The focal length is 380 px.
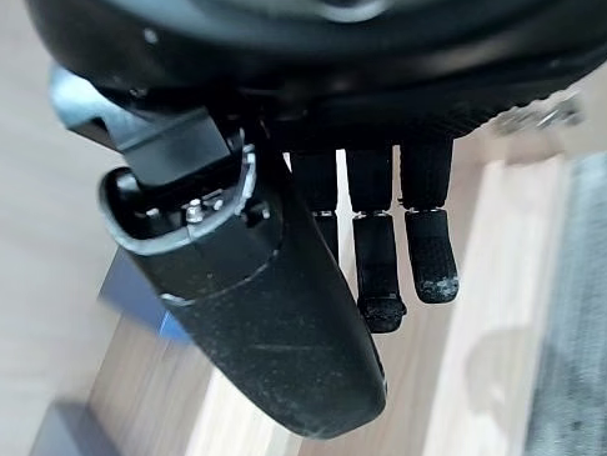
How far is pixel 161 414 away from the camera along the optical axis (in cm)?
34.3

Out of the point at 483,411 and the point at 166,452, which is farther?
the point at 483,411

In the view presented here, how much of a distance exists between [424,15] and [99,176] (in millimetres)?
491

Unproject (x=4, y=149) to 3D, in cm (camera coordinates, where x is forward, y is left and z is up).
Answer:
(41.2, 30.7, 8.0)

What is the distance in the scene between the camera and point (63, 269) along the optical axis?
44.6cm

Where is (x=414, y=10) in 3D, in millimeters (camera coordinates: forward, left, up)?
(46, -13, 26)

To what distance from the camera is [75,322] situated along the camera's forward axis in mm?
455

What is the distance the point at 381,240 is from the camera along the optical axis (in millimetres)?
146

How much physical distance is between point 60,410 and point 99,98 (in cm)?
50.2

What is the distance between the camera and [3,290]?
16.29 inches

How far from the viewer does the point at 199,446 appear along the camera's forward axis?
0.286 meters

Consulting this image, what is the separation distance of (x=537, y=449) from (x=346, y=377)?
569mm

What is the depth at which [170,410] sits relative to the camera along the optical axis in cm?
33.4

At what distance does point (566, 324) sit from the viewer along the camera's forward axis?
0.510m

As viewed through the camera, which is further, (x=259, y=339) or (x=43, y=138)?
(x=43, y=138)

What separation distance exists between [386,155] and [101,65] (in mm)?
98

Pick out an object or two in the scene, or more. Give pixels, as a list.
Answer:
- blue folder (130, 291)

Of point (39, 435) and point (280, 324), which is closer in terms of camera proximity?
point (280, 324)
